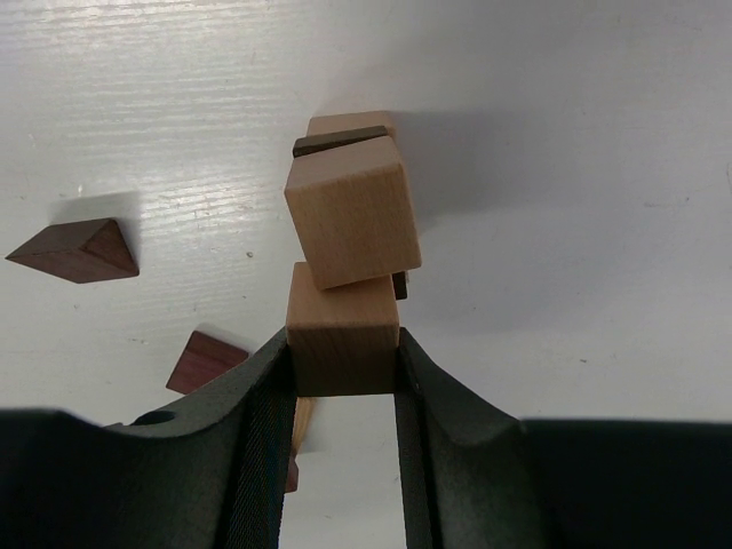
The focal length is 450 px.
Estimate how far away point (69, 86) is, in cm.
16.0
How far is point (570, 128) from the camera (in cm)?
17.6
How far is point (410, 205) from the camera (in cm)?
10.8
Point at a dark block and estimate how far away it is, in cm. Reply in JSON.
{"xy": [82, 252], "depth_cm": 16.5}
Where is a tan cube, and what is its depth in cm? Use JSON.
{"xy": [341, 328], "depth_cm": 11.8}
